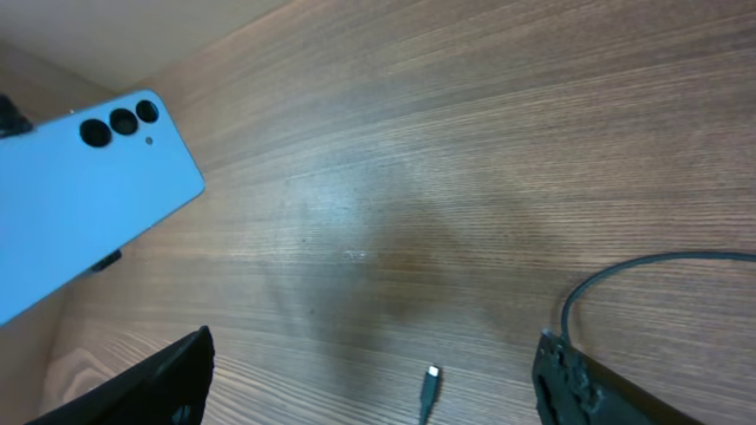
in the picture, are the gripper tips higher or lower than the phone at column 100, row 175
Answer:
lower
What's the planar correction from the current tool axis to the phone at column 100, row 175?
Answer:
left by 14.5cm, up by 0.5cm
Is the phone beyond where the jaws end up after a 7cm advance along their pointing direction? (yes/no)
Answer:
yes
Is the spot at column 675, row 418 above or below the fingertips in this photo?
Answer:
below
